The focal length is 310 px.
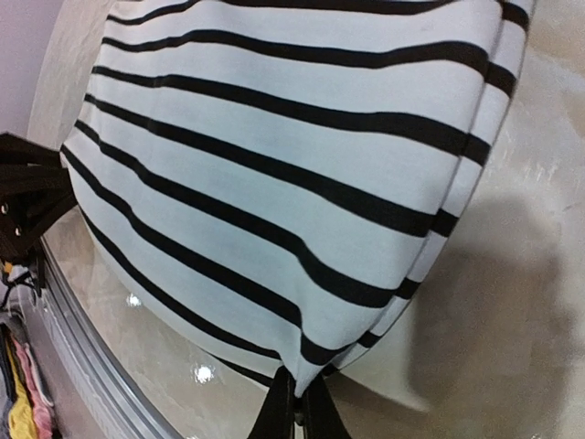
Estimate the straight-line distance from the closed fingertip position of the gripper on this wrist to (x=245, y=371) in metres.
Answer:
0.020

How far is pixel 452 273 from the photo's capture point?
73 millimetres

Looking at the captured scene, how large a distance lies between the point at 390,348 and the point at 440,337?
15mm

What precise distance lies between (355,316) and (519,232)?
46mm

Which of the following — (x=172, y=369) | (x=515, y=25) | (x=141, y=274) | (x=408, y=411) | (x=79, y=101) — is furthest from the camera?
(x=79, y=101)

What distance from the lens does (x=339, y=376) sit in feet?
0.297

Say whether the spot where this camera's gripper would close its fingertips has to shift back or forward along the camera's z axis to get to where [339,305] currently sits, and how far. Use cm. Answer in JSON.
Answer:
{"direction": "back", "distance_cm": 2.3}

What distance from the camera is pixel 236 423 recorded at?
0.383 ft

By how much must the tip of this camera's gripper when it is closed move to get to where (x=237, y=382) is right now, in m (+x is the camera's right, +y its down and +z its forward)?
(-0.025, 0.015, 0.022)

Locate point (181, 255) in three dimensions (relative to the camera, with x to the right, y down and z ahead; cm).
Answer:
(-3.9, 1.3, 10.3)

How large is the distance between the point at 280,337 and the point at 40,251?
1.213 ft

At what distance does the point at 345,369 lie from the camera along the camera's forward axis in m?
0.089

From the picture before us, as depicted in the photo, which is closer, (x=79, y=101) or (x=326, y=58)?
(x=326, y=58)

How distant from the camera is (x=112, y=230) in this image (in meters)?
0.127

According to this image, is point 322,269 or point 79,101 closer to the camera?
point 322,269

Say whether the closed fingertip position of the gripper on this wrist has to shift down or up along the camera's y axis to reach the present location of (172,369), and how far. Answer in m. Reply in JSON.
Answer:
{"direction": "down", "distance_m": 0.025}

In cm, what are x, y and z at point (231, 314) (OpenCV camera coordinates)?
(-2.0, 3.0, 9.4)

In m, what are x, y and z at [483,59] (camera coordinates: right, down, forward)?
(0.042, -0.035, 0.054)

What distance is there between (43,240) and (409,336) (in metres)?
0.398

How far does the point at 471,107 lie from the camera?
0.189 ft

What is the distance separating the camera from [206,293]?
0.323ft

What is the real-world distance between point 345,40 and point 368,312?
2.83 inches

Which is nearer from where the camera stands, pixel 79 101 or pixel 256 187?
pixel 256 187

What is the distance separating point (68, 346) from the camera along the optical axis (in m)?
0.254

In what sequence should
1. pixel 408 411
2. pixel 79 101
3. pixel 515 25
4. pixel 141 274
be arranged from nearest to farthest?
pixel 515 25
pixel 408 411
pixel 141 274
pixel 79 101

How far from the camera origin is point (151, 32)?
0.129 metres
